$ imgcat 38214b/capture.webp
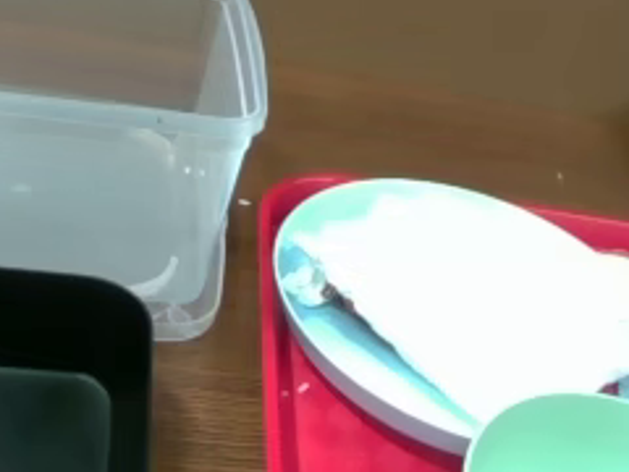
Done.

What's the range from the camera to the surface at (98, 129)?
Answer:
I'd say 11.7 in.
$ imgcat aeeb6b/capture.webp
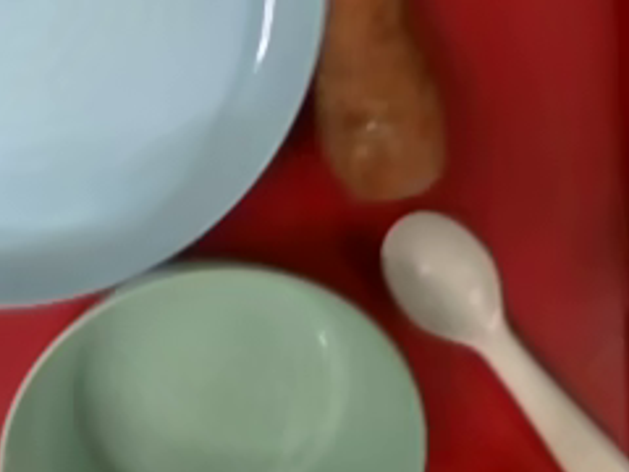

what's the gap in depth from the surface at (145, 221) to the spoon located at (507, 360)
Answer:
Roughly 1.7 in farther from the camera.
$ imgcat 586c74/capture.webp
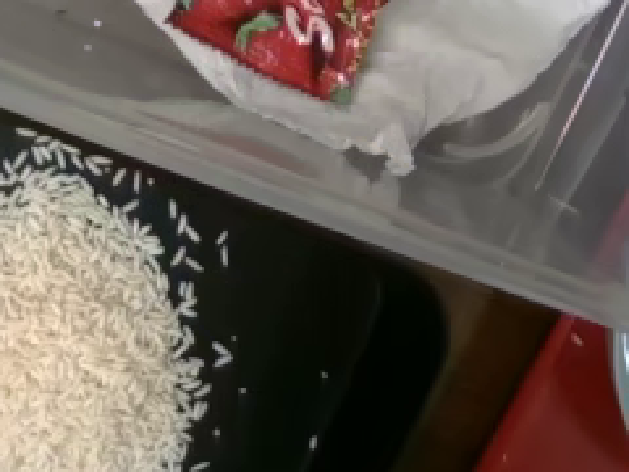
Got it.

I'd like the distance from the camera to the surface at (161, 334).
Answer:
11.2 in from the camera.
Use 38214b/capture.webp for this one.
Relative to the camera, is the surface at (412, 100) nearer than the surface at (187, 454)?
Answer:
no
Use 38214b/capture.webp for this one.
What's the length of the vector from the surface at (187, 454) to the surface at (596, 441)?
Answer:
It's about 5.8 in.
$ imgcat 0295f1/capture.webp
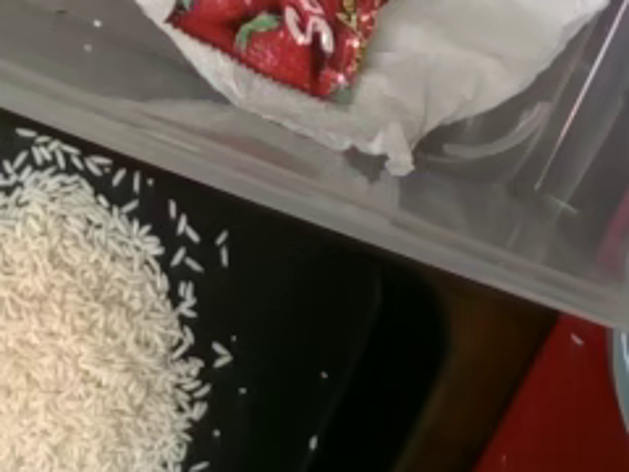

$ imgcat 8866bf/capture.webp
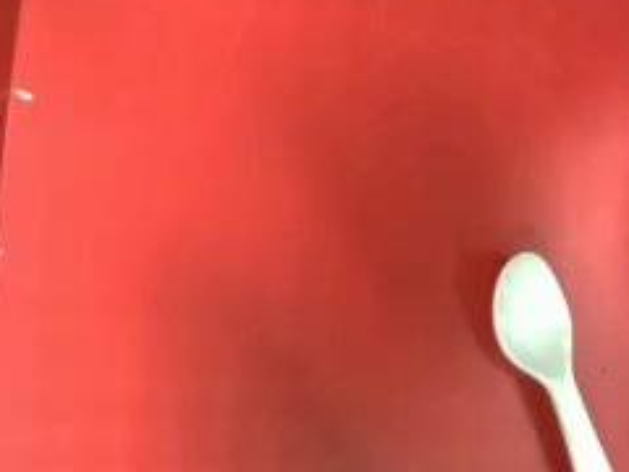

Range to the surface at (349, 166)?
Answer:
12.3 in or so.
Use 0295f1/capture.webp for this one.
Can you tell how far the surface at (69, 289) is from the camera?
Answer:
It's roughly 10.8 in from the lens.
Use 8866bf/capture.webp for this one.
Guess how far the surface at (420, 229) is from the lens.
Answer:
Somewhere near 12.8 in.
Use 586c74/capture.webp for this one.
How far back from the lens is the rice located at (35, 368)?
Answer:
11.0 in.
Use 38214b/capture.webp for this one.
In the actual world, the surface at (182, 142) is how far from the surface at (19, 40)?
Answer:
My estimate is 7.9 in.
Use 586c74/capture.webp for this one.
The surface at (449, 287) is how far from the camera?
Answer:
I'd estimate 12.0 in.
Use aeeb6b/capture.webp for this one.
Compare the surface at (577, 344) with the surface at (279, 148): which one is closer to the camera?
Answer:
The surface at (279, 148).
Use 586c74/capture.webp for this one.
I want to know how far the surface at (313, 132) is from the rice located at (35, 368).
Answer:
It comes to 4.8 in.
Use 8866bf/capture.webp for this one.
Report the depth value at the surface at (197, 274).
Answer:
Roughly 11.7 in.
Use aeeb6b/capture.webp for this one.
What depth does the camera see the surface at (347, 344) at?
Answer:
Somewhere near 10.7 in.
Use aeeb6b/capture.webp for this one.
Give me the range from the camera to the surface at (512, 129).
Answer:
Somewhere near 11.0 in.
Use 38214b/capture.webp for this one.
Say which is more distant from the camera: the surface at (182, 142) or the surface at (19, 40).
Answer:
The surface at (19, 40) sits farther back.
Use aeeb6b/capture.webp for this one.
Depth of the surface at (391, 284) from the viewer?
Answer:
Around 11.0 in.
